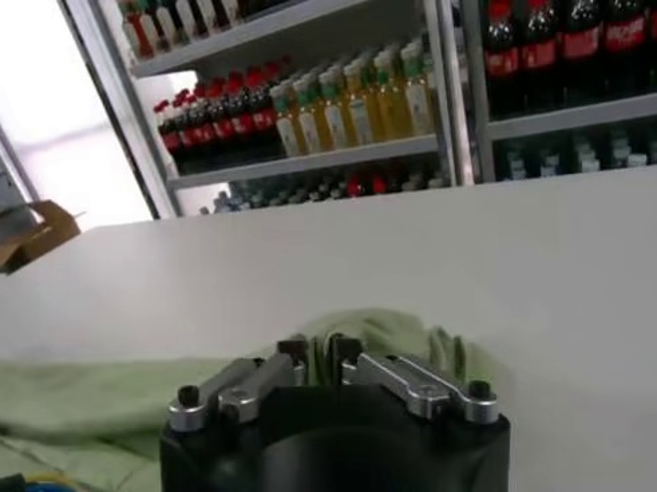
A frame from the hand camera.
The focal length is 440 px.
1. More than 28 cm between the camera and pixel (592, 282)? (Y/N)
Y
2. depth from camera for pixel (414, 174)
about 129.7 cm
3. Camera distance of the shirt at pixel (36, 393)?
about 38.4 cm
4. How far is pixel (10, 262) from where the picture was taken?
about 244.5 cm
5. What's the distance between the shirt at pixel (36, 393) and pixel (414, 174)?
about 109.9 cm
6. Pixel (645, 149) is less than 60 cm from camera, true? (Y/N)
N
